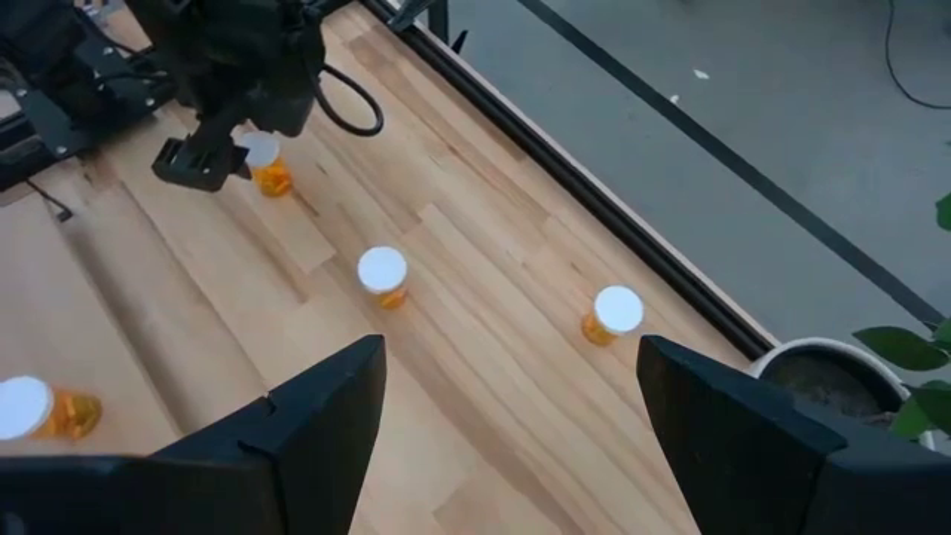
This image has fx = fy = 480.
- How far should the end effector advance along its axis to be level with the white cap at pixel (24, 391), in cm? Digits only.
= 20.4
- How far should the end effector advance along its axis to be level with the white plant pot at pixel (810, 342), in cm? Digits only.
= 23.1
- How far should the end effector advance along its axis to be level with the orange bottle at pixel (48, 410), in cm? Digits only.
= 20.1
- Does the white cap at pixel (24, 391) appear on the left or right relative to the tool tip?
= left
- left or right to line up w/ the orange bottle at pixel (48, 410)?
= left
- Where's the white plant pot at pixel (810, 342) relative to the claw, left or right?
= right
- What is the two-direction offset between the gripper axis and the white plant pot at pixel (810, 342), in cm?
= 25.1 right, 12.6 down
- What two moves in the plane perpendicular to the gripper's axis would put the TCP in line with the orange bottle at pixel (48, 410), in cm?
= 32.8 left, 16.8 down
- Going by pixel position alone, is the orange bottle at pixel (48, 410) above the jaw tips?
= no
